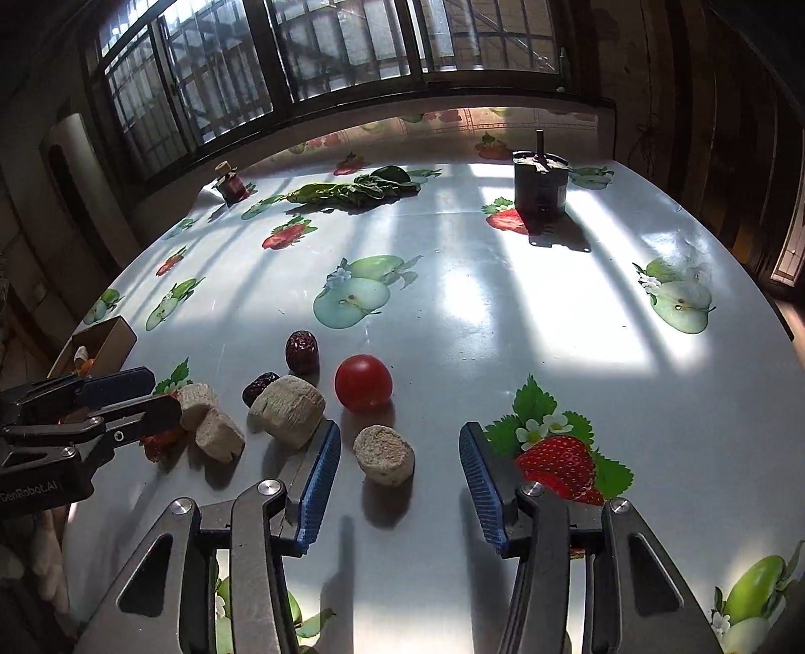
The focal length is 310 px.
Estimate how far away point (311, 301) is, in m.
0.241
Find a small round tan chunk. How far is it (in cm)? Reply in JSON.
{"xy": [383, 455], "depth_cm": 12.4}
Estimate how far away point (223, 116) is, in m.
1.065
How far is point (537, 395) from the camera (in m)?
0.151
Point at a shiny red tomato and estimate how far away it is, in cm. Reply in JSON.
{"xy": [363, 381], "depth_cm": 15.0}
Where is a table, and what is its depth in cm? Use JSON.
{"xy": [503, 312], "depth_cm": 19.6}
